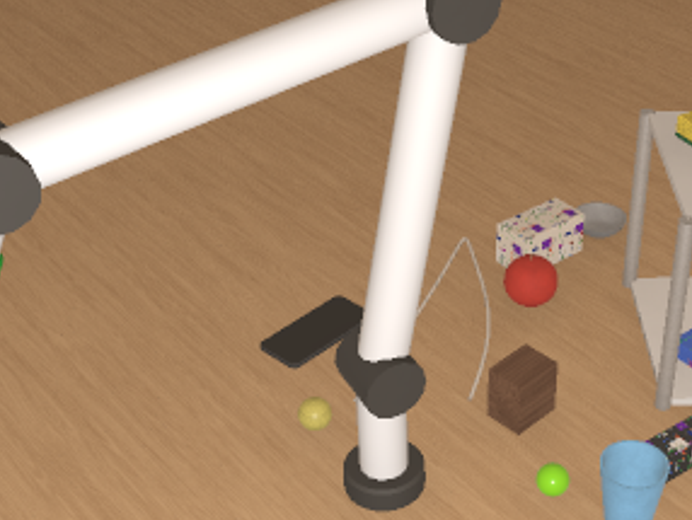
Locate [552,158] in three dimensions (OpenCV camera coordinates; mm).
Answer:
(361, -178, 2051)

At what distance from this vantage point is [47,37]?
100.31 inches

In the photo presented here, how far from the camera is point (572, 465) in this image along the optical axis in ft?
4.69

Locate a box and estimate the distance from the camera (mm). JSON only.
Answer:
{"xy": [540, 233], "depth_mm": 1733}

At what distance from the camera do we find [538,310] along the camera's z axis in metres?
1.69

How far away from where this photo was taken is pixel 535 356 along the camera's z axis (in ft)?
4.87

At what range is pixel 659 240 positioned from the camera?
1.82 metres

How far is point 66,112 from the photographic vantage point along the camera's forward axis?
1.01 m

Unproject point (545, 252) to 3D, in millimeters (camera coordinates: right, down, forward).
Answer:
(299, -11, 1758)

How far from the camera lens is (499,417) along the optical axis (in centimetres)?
149.5

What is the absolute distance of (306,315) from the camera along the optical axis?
1.70 metres

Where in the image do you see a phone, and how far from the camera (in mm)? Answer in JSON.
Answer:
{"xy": [313, 332], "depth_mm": 1664}
